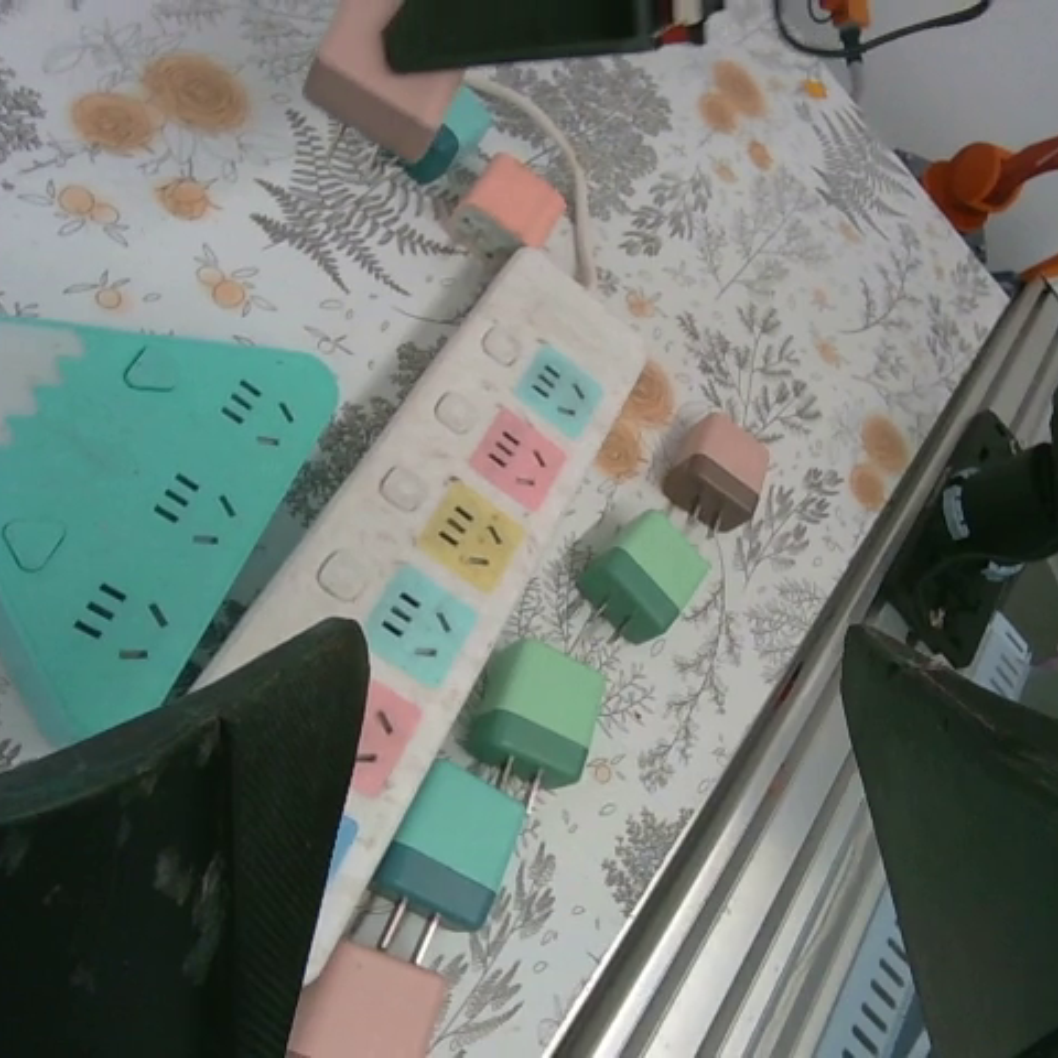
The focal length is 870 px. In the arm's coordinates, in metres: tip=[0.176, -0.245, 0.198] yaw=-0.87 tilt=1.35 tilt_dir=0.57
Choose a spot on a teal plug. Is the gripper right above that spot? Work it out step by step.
Teal plug: at (649, 574)
Where the gripper would land: (332, 788)
Offset right in the image ≈ 0.115 m
Offset up in the image ≈ 0.095 m
Image right, in the arm's axes = (cos(yaw), sin(yaw)) = (cos(-0.87), sin(-0.87)) = (0.645, -0.764)
Image up, in the arm's axes = (-sin(yaw), cos(yaw)) = (0.764, 0.645)
Move = offset right × image right + offset up × image up = 0.115 × (0.645, -0.764) + 0.095 × (0.764, 0.645) = (0.147, -0.027) m
New position = tip + move = (0.176, -0.245) + (0.147, -0.027) = (0.323, -0.272) m
Distance to move = √(0.147² + (-0.027)²) = 0.149 m
Lined up (within 0.02 m)? 0.149 ≥ 0.02, so no
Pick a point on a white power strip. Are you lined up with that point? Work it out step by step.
White power strip: at (428, 545)
Where the gripper would land: (332, 788)
Offset right in the image ≈ 0.016 m
Offset up in the image ≈ 0.084 m
Image right, in the arm's axes = (cos(yaw), sin(yaw)) = (cos(-0.87), sin(-0.87)) = (0.645, -0.764)
Image up, in the arm's axes = (-sin(yaw), cos(yaw)) = (0.764, 0.645)
Move = offset right × image right + offset up × image up = 0.016 × (0.645, -0.764) + 0.084 × (0.764, 0.645) = (0.074, 0.042) m
New position = tip + move = (0.176, -0.245) + (0.074, 0.042) = (0.250, -0.203) m
Distance to move = √(0.074² + 0.042²) = 0.085 m
Lined up (within 0.02 m)? 0.085 ≥ 0.02, so no
